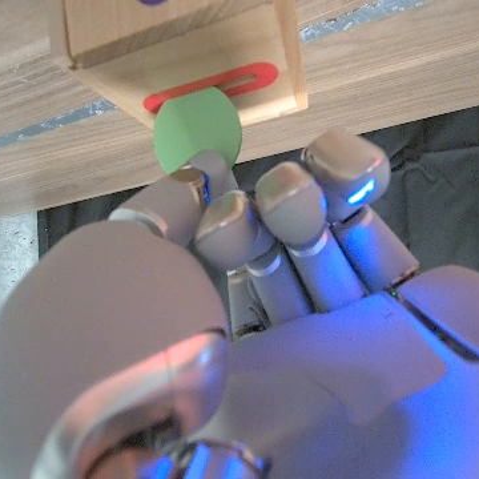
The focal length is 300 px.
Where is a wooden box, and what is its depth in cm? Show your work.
Pixel: (186, 49)
Edges: (59, 64), (302, 64)
Span in pixels = 302 - 59 = 243 px
True span ≈ 10.2 cm
Depth = focal length · true span / span in pixels = 300 · 10.2 / 243 = 12.6 cm
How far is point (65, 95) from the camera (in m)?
0.278
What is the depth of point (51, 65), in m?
0.238
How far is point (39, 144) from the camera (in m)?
0.357
